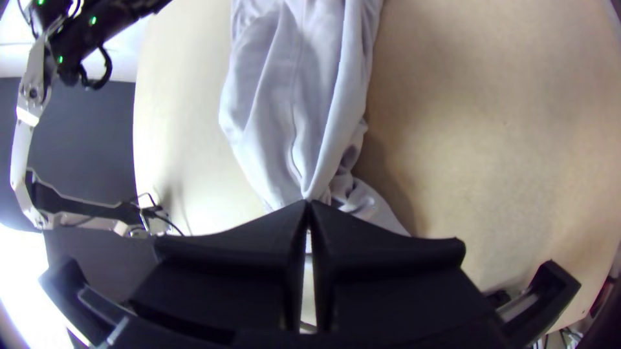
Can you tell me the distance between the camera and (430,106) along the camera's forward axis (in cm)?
18.1

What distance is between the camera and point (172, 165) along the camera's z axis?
425 millimetres

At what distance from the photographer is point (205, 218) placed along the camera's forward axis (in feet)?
1.198

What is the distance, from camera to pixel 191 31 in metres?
0.381

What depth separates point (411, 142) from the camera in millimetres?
192

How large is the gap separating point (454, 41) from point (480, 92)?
0.055 meters

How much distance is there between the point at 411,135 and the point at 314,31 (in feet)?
0.451

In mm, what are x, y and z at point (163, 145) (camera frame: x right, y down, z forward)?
(-345, -4, 448)

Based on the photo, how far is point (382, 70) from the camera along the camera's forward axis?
0.202 meters

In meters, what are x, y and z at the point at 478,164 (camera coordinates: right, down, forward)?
(0.154, 0.015, 0.159)

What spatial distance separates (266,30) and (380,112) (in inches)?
6.52

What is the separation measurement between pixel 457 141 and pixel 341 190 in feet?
0.379

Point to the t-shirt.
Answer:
(292, 110)

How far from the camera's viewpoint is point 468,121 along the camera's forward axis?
163 millimetres

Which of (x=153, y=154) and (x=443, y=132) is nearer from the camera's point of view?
(x=443, y=132)

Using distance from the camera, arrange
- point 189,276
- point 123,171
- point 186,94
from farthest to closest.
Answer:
point 123,171 > point 186,94 > point 189,276

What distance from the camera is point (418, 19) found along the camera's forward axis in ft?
0.581

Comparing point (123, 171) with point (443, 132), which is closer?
point (443, 132)
